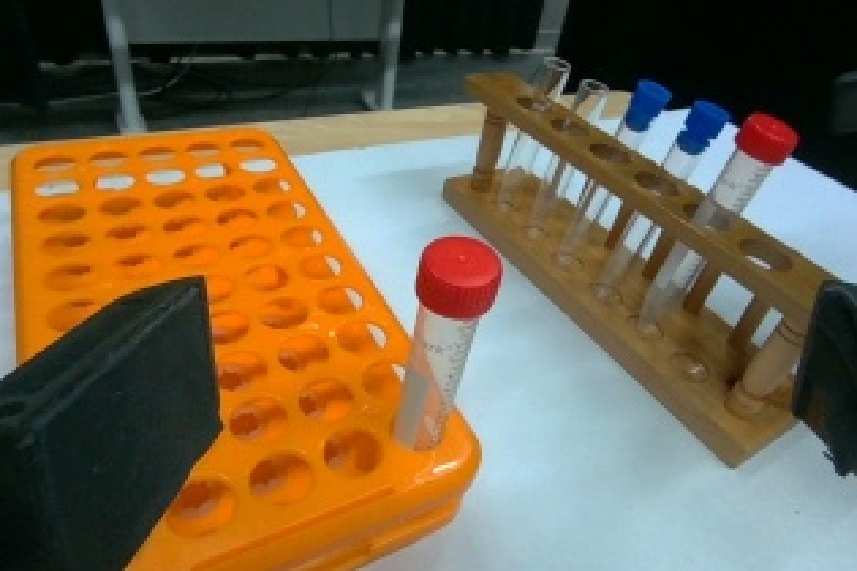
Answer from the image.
In a top-bottom mirrored copy of this photo, which side shows the orange rack located at column 145, row 210, right or left?
A) left B) right
A)
If you stuck a marker halfway between the red cap located at column 458, row 273 and the blue cap located at column 651, row 93, which side of the marker would the blue cap located at column 651, row 93 be on, right or left?
A) right B) left
A)
In pixel coordinates with the origin at the top-left and y increasing downward, which has the smaller y value: the blue cap located at column 651, row 93 or the red cap located at column 458, row 273?
A) the red cap B) the blue cap
B)
Would the camera flash's light be weaker by the time it reached the red cap located at column 458, row 273 than at the blue cap located at column 651, row 93?
A) no B) yes
A)
Would a gripper starting at the right edge of the image have less or more risk of hitting the wooden rack located at column 719, row 376 than one at the left edge?
A) more B) less
A)
If a sheet were pulled sideways across the picture so it covered the red cap located at column 458, row 273 before the blue cap located at column 651, row 93, which side would it come from, left or right?
A) right B) left
B)
